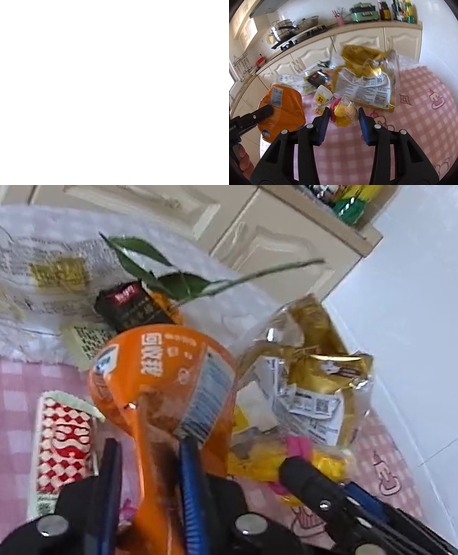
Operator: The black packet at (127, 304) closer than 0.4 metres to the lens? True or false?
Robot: true
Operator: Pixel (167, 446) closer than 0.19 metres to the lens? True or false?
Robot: true
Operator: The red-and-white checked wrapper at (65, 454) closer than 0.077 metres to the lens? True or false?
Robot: false
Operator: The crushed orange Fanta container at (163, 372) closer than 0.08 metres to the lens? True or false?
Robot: false
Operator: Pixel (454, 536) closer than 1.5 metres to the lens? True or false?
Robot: true
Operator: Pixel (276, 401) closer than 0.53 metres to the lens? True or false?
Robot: true
